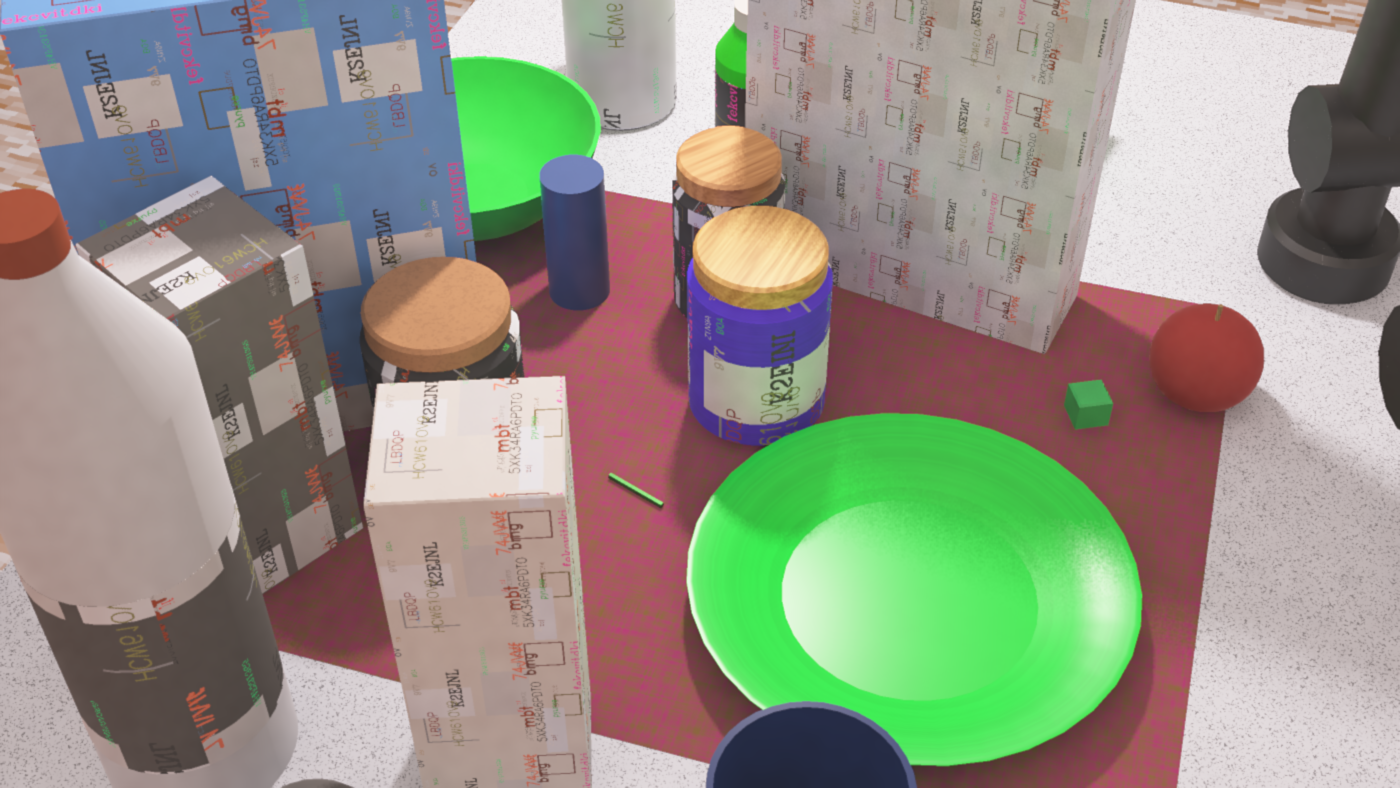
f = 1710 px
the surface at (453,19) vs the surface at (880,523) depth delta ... 1.714 m
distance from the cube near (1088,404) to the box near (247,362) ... 0.444 m
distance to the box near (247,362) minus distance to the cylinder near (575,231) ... -0.201 m
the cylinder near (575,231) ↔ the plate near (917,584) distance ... 0.283 m
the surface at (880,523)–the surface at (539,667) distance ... 0.256 m
